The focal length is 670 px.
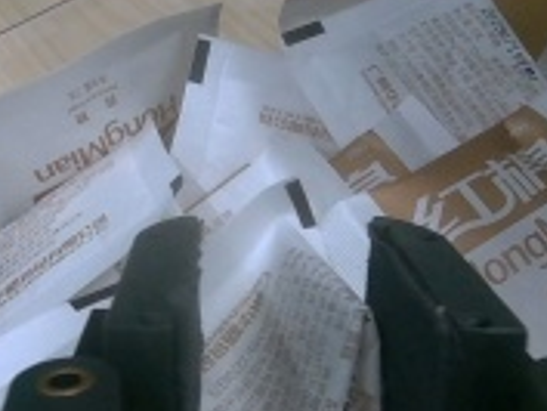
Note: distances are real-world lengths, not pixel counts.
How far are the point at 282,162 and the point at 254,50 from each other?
0.107 ft

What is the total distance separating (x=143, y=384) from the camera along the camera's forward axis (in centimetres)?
7.1

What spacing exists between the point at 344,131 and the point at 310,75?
16mm

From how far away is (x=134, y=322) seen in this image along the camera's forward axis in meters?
0.071

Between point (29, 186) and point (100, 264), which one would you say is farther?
point (29, 186)

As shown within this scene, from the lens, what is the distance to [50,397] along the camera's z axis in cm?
6.3

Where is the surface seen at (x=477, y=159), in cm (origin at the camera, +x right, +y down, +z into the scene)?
(3.8, -0.9, 13.0)

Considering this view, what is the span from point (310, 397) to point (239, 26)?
0.306 ft

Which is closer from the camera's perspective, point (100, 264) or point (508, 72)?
point (100, 264)

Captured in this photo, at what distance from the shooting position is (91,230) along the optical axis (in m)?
0.127

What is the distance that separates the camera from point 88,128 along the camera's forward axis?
0.491 feet

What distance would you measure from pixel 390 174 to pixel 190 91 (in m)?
0.048

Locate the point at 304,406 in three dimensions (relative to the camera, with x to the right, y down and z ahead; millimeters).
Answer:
(4, 30, 100)

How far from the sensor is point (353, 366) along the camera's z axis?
0.086 metres

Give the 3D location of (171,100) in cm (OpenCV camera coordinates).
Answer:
(-2.3, -2.4, 15.2)

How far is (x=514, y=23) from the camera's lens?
0.530 feet

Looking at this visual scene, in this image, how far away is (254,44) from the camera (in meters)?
0.152

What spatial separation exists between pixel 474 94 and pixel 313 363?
0.080 m

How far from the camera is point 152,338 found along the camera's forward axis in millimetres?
70

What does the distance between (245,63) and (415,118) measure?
0.039 metres
